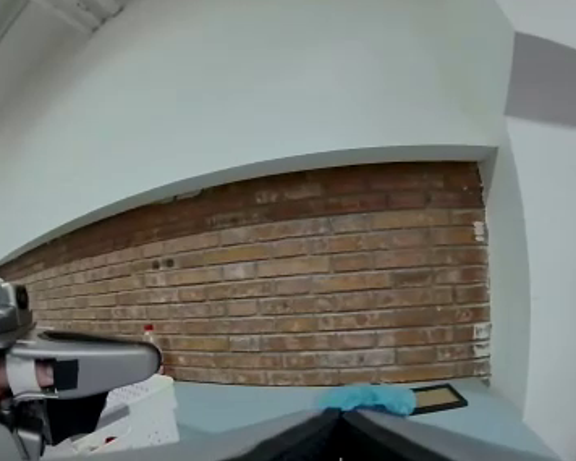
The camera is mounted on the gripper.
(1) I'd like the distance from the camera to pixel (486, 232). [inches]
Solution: about 23.3 inches
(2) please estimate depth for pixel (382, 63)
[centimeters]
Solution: about 64.3 centimeters
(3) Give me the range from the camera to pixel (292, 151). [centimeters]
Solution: about 66.6 centimeters
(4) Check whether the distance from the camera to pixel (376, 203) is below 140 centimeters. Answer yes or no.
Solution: yes
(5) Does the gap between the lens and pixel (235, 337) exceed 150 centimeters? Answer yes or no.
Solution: no
